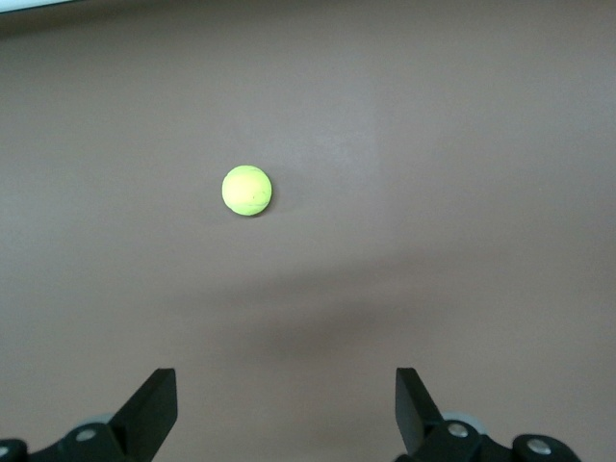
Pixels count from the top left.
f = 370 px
[INFO] end effector to the yellow-green tennis ball at (246,187) axial: 37.1cm
[INFO] Camera frame vertical offset sign from the gripper's centerline for the yellow-green tennis ball at (246,187): up
[INFO] L/R offset from the fingertips to the yellow-green tennis ball at (246,187): left: 8.1cm
